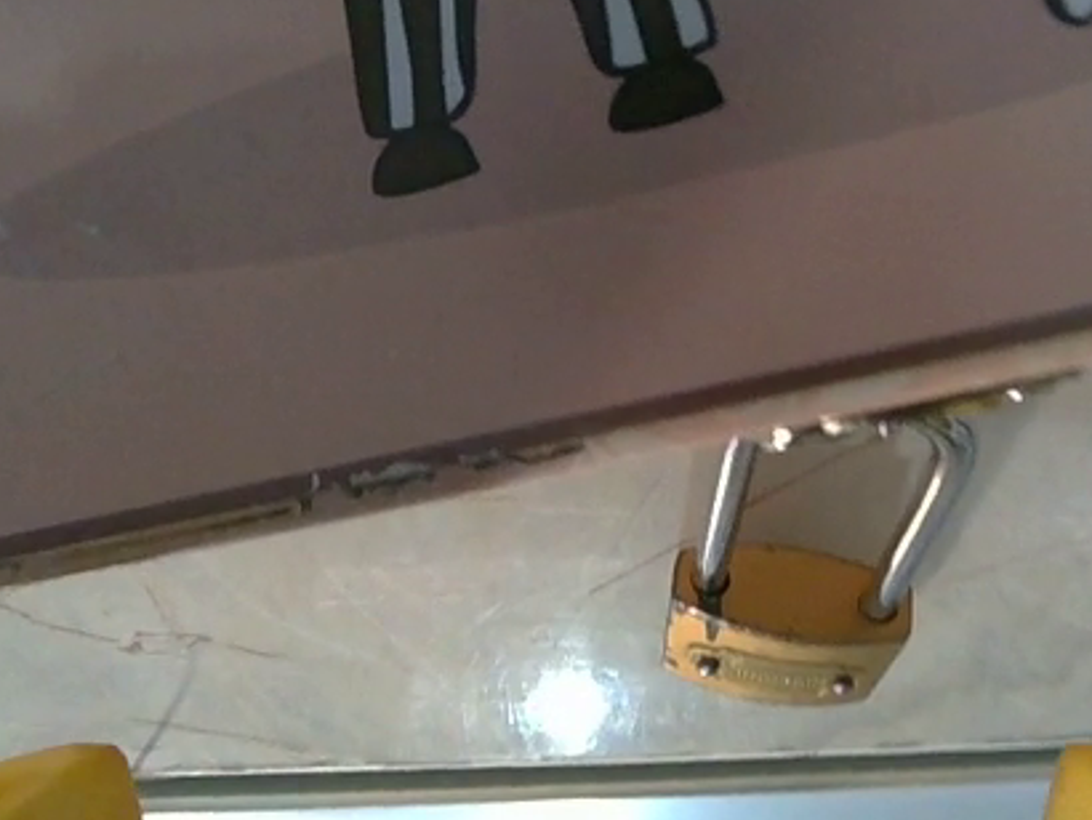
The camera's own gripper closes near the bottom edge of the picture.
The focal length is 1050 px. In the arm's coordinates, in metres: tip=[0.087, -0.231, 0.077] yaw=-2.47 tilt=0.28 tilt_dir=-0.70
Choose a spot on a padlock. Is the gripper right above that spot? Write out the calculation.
Padlock: pixel (789, 632)
Spot straight below the gripper: (610, 567)
Error right in the picture ≈ 0.023 m
Error up in the picture ≈ 0.001 m
Picture right, in the arm's axes = (cos(yaw), sin(yaw)) = (cos(-2.47), sin(-2.47)) = (-0.783, -0.622)
Picture up, in the arm's axes = (-sin(yaw), cos(yaw)) = (0.622, -0.783)
Move = error right × picture right + error up × picture up = 0.023 × (-0.783, -0.622) + 0.001 × (0.622, -0.783) = (-0.017, -0.015) m
Goal = tip + move = (0.087, -0.231) + (-0.017, -0.015) = (0.070, -0.246) m
Length of the move = √((-0.017)² + (-0.015)²) = 0.023 m
Lined up (within 0.02 m)? 0.023 ≥ 0.02, so no
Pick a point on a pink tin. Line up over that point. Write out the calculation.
Pink tin: pixel (944, 166)
Spot straight below the gripper: (610, 567)
Error right in the picture ≈ 0.021 m
Error up in the picture ≈ 0.055 m
Picture right, in the arm's axes = (cos(yaw), sin(yaw)) = (cos(-2.47), sin(-2.47)) = (-0.783, -0.622)
Picture up, in the arm's axes = (-sin(yaw), cos(yaw)) = (0.622, -0.783)
Move = error right × picture right + error up × picture up = 0.021 × (-0.783, -0.622) + 0.055 × (0.622, -0.783) = (0.018, -0.056) m
Goal = tip + move = (0.087, -0.231) + (0.018, -0.056) = (0.105, -0.287) m
Length of the move = √(0.018² + (-0.056)²) = 0.059 m
Lined up already (within 0.02 m)? 0.059 ≥ 0.02, so no
